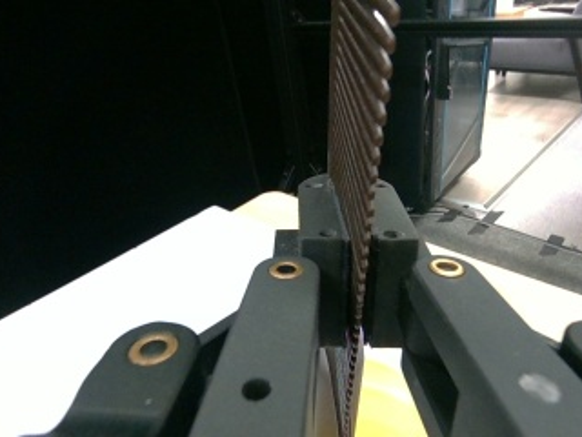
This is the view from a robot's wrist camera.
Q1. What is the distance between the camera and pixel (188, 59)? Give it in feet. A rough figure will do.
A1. The z-distance from the camera to pixel (188, 59) is 4 ft.

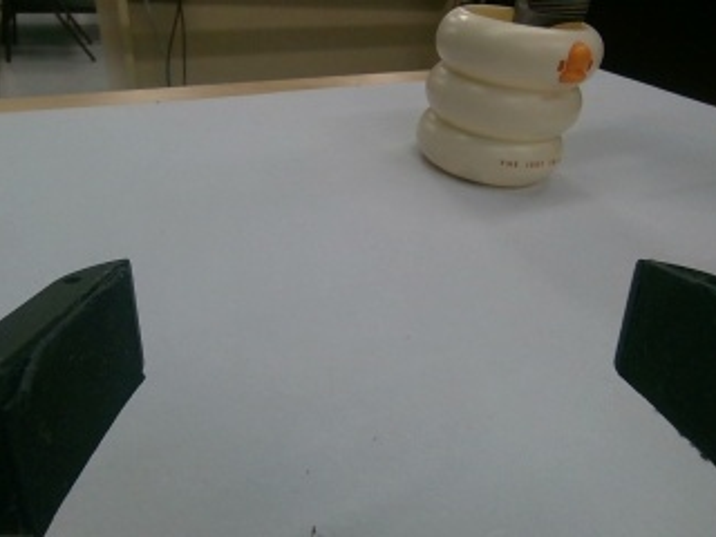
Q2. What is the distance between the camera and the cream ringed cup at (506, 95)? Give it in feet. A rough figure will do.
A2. The z-distance from the camera to the cream ringed cup at (506, 95) is 1 ft.

